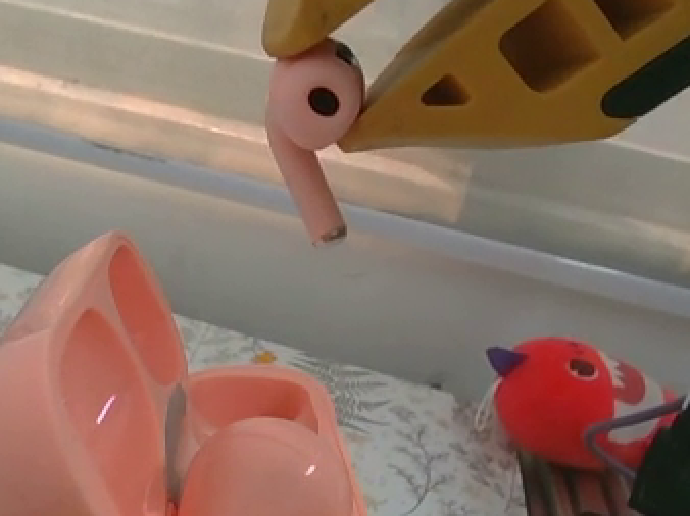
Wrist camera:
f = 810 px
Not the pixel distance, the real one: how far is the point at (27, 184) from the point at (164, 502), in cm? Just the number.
83.3
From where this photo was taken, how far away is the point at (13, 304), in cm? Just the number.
68.0
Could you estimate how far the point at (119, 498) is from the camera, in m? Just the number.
0.065
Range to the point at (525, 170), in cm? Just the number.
80.4
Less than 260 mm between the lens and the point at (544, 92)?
yes
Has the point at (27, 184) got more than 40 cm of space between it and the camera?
yes
